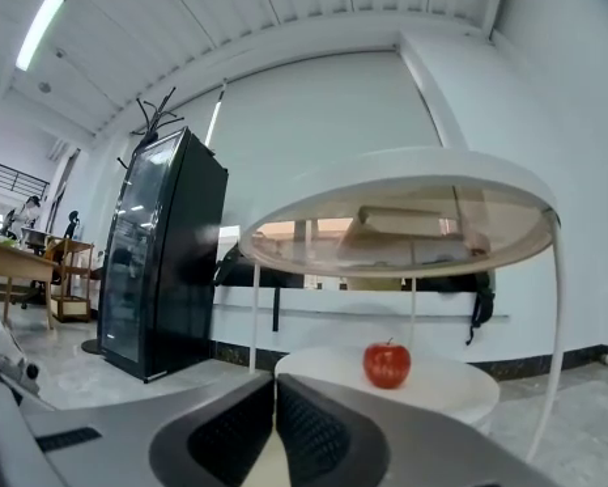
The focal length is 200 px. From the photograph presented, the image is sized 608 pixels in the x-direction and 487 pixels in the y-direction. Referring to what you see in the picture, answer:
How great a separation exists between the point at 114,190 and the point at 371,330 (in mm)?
3201

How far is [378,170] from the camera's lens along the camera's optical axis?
15.1 centimetres

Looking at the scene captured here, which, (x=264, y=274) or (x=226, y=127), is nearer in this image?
(x=264, y=274)

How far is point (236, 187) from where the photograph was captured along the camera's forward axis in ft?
4.49

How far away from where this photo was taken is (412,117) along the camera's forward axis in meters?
1.25

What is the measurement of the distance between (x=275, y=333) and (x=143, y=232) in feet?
2.38

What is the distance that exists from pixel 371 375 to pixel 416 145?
1.38 m

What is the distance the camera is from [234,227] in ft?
4.18

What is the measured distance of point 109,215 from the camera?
1810 millimetres

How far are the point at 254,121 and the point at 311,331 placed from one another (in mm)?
1657

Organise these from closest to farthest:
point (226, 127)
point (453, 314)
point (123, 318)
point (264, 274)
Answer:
1. point (123, 318)
2. point (453, 314)
3. point (264, 274)
4. point (226, 127)

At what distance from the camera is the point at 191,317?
0.77 metres

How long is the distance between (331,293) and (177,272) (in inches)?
26.14

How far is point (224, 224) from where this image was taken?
1303 millimetres

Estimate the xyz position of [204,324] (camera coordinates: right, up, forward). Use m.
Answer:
(-0.496, -0.396, 0.856)

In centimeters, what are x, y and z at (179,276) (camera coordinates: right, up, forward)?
(-52.2, -12.9, 72.6)

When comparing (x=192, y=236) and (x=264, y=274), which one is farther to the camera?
(x=264, y=274)

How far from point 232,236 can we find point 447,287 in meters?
1.21

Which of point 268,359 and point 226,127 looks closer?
point 268,359

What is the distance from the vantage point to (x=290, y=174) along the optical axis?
4.238 feet

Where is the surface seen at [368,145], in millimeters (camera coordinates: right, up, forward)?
(418, 633, 1240)

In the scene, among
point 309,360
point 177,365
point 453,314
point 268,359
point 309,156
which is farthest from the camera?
point 309,156

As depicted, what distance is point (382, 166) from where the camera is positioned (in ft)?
0.49
